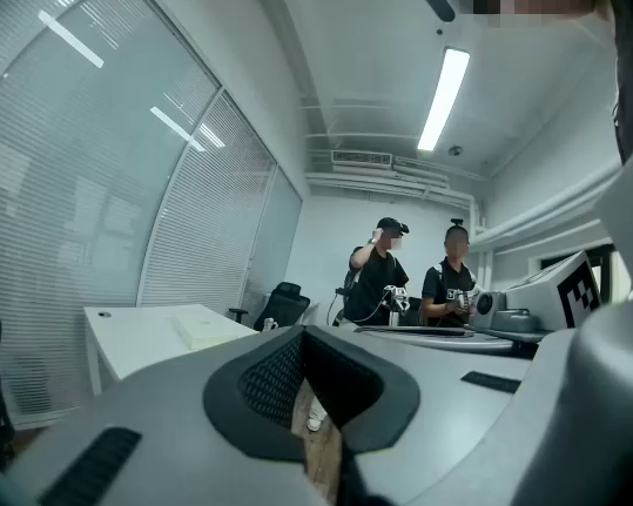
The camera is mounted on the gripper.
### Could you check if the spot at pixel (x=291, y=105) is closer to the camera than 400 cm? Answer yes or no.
Yes

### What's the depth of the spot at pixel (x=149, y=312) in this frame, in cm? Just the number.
71.6

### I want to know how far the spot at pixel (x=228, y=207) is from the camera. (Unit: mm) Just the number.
1345

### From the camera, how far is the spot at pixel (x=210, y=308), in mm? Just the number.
1352

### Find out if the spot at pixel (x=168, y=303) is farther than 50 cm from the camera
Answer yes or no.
Yes

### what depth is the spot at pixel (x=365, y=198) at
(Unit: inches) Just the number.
112.8

